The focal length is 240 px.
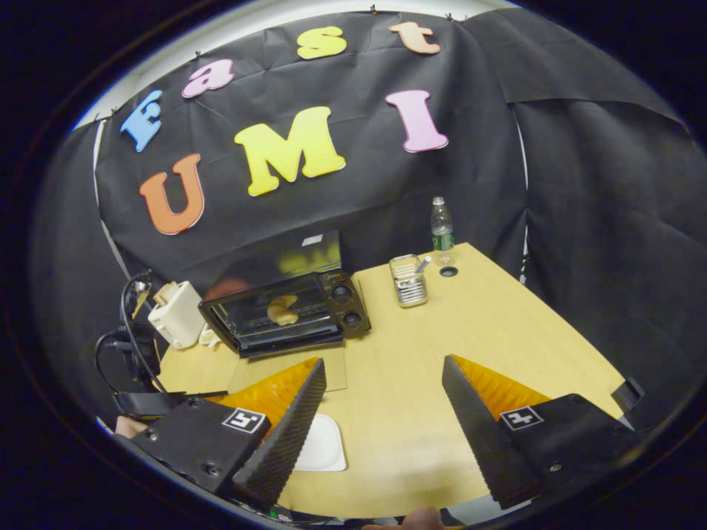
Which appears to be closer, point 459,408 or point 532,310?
point 459,408

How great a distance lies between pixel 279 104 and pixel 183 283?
2.558 feet

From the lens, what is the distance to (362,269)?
0.866 metres

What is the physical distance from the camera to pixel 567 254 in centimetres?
62.7

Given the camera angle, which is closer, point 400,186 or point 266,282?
point 266,282

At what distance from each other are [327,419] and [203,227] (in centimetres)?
82.1

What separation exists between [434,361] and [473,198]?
699mm

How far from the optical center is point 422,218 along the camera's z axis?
2.644ft

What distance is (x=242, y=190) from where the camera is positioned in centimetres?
72.9

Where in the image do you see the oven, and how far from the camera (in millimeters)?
[286, 313], 522 millimeters

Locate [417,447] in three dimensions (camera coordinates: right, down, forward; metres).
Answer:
(0.082, 0.299, 0.233)

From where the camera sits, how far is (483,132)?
0.672 metres

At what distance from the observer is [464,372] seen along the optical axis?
105 mm

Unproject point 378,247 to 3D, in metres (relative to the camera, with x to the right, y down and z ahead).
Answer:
(0.087, -0.070, 0.840)

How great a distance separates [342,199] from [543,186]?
2.600 ft

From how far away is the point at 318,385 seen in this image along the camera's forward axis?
125mm

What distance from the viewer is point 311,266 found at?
444mm

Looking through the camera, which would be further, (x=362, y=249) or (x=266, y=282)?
(x=362, y=249)
